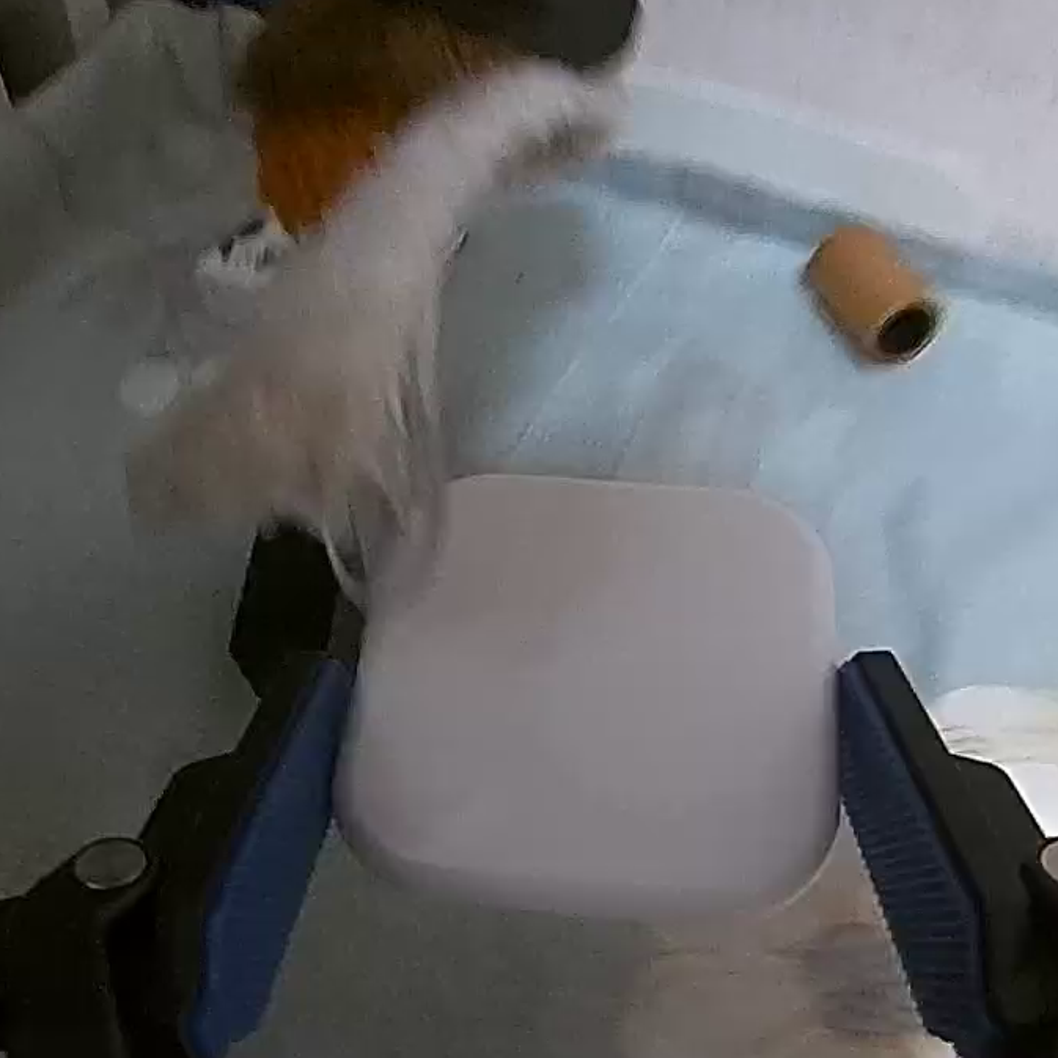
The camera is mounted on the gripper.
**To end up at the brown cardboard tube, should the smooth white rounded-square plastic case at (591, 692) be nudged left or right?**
right

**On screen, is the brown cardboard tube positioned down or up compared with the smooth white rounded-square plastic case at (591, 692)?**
up

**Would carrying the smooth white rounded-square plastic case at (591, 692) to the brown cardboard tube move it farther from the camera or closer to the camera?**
farther

